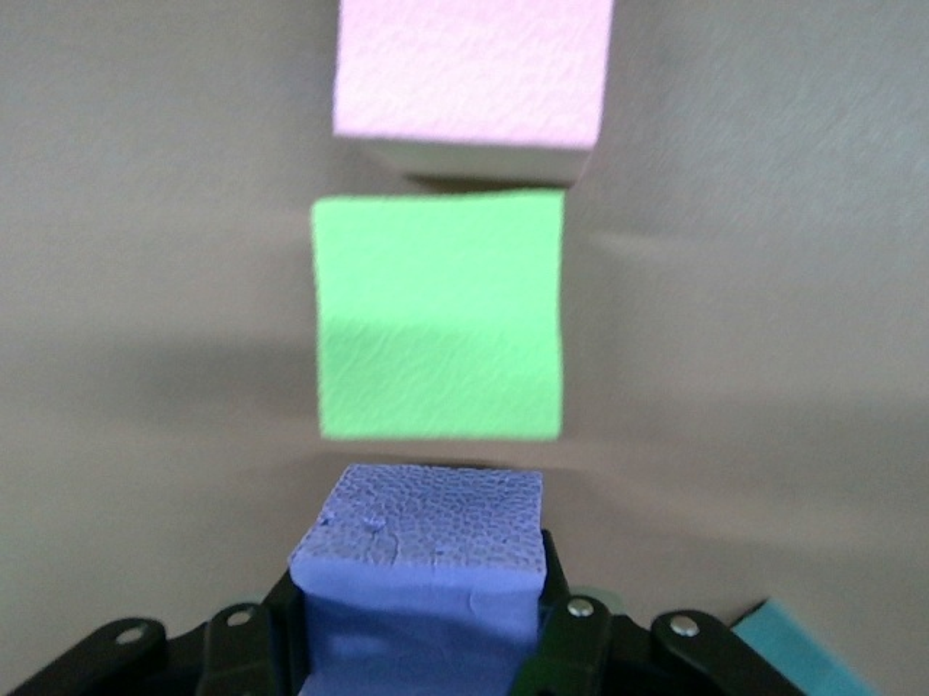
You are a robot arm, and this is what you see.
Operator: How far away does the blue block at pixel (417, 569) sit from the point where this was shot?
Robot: 12.5 centimeters.
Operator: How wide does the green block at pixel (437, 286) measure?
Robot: 5.9 centimeters.
